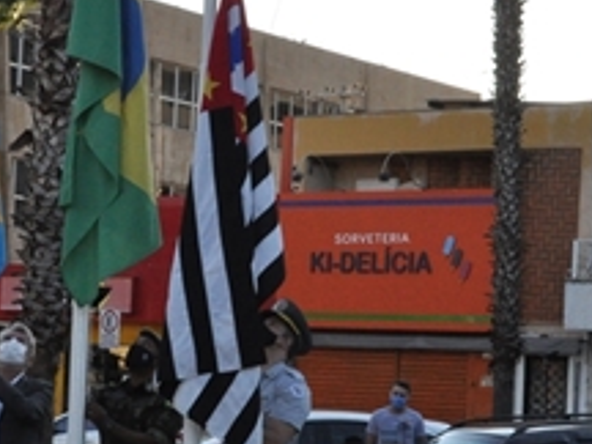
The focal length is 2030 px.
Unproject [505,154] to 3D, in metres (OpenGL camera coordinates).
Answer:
(3.59, 1.14, -35.12)

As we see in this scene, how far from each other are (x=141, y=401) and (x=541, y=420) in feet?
29.1

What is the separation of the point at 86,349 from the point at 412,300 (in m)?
27.7

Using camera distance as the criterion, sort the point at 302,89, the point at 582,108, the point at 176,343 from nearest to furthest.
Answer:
the point at 176,343
the point at 582,108
the point at 302,89

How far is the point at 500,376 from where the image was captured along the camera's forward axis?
3565cm

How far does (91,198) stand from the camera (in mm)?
11096

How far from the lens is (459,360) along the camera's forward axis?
38239 millimetres

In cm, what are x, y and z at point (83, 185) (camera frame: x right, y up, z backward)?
(-116, 20, -1111)

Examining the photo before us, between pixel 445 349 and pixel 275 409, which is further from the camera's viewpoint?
pixel 445 349

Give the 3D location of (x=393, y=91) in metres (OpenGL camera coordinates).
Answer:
(3.64, 4.87, -76.80)

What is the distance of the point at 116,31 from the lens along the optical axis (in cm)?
1104

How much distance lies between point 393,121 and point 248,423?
102 ft

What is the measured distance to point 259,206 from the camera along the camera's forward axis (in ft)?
35.7

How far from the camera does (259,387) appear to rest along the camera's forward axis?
10.6 meters

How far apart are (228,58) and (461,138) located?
96.1 feet

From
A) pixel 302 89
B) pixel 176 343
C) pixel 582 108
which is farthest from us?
pixel 302 89

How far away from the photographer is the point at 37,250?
1855 centimetres

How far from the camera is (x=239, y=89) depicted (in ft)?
36.1

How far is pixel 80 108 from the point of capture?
11026 mm

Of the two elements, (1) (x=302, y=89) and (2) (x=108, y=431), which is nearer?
(2) (x=108, y=431)

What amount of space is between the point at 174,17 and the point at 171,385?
52.7 metres

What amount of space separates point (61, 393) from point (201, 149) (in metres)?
30.7

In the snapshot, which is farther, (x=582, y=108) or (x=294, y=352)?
(x=582, y=108)
